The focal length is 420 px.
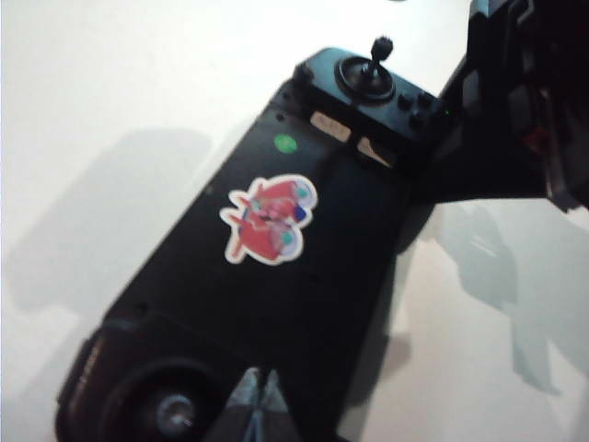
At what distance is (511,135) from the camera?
0.148 m

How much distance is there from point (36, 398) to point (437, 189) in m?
0.170

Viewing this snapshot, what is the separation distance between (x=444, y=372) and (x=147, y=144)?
0.561 feet

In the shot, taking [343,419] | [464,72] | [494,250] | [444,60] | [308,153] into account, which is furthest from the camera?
[444,60]

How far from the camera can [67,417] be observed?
10.5 cm

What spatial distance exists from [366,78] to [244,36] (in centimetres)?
9.2

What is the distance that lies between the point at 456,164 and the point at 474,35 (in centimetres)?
6.7

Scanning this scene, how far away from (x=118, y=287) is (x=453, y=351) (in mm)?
151

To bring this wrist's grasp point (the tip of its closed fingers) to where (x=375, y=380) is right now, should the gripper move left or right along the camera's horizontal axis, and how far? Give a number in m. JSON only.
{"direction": "right", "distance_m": 0.040}

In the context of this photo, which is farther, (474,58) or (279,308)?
(474,58)

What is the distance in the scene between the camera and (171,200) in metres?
0.183

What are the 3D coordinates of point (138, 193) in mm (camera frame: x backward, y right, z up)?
(-179, -70, 12)

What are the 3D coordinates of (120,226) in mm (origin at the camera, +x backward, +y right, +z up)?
(-170, -74, -2)

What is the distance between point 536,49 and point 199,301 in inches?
5.97

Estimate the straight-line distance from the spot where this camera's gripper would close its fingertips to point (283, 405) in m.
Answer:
0.012

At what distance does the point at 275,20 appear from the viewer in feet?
0.885

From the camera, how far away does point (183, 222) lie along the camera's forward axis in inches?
5.97

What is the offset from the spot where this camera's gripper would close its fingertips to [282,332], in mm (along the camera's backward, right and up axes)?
(-44, 3, 1)

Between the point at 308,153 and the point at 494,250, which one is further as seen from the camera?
the point at 494,250

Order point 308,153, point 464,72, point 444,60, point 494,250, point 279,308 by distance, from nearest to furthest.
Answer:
point 279,308 < point 308,153 < point 464,72 < point 494,250 < point 444,60

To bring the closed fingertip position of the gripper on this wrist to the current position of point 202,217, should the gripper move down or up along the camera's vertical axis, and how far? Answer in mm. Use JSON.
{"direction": "up", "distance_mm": 40}

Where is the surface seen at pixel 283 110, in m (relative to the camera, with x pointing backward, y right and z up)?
(-0.195, -0.009, 0.052)

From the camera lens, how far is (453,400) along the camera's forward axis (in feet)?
0.611

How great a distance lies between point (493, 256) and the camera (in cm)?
23.9

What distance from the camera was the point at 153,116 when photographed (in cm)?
20.1

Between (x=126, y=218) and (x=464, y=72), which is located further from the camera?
(x=464, y=72)

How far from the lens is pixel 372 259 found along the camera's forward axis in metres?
0.166
